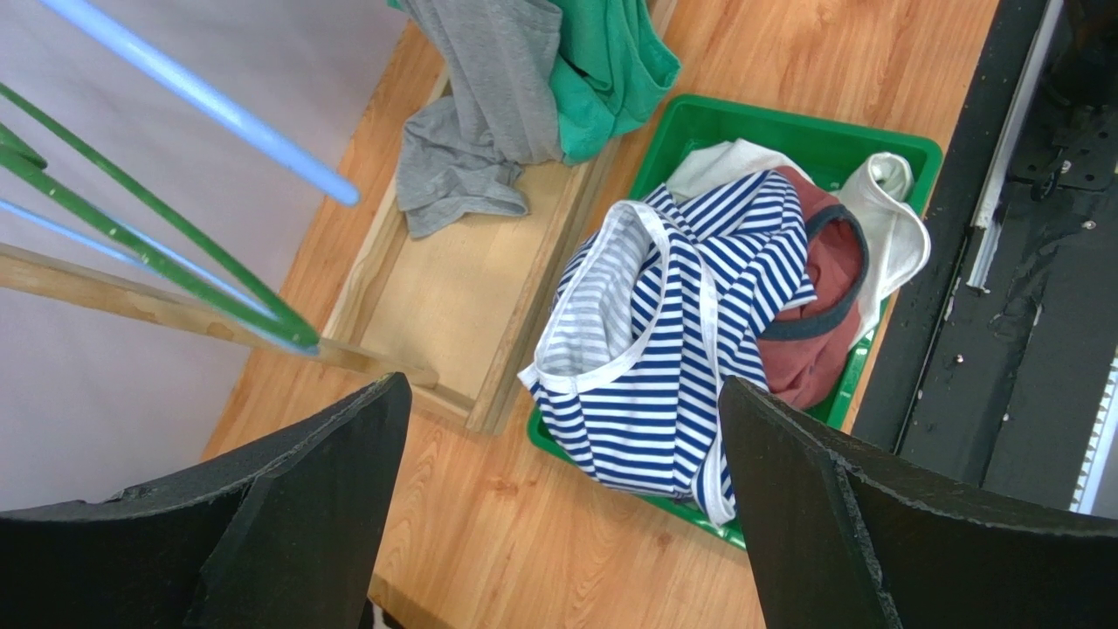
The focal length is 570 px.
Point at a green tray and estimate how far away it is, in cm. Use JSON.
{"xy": [828, 145], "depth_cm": 52.1}
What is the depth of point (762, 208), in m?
0.43
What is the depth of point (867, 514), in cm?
7.7
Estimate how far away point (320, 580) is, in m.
0.10
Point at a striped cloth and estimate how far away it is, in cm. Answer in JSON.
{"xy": [681, 280], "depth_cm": 39.2}
